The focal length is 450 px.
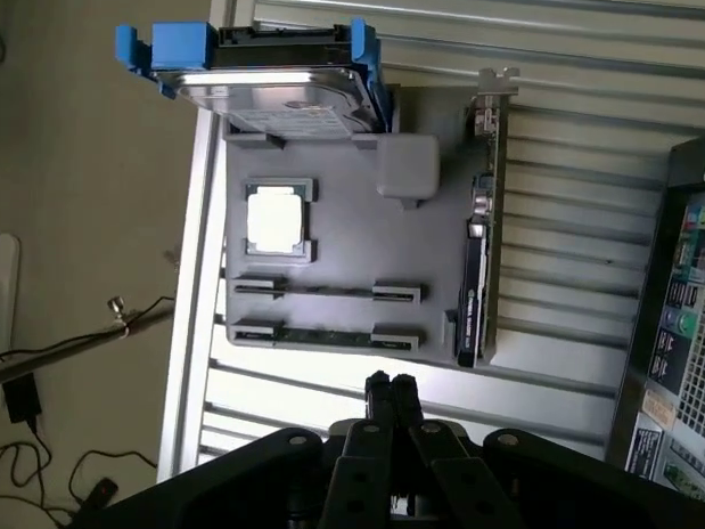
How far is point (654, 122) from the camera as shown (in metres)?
0.316

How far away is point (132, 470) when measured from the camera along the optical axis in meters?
1.340

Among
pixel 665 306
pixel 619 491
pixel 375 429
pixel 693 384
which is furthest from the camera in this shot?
pixel 665 306

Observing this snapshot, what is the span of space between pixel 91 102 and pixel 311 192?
1.249 metres

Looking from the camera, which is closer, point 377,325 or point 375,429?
point 375,429

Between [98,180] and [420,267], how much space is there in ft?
4.114

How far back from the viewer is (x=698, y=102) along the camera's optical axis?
31.0cm

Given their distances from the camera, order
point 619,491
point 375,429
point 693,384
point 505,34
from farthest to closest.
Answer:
point 505,34 > point 693,384 > point 375,429 > point 619,491

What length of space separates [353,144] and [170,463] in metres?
0.319

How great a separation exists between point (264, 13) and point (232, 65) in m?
0.188

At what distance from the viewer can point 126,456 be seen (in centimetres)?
134.1

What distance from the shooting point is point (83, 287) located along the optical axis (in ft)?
4.333

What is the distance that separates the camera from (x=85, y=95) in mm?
1280

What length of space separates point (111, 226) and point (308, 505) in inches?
54.49

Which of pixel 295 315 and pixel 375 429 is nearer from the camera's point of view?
pixel 375 429

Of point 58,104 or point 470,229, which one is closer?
point 470,229

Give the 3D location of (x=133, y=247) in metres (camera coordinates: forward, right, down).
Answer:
(1.284, -0.627, -0.047)

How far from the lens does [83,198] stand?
1301mm

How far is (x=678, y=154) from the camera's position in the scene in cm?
29.9

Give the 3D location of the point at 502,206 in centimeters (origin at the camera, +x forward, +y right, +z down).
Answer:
(32.4, 10.9, -4.2)

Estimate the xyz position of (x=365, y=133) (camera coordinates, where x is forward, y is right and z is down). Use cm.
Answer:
(30.4, 0.9, -8.8)

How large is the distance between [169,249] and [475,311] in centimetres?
116.1

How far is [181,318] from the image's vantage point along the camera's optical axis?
38.3 centimetres
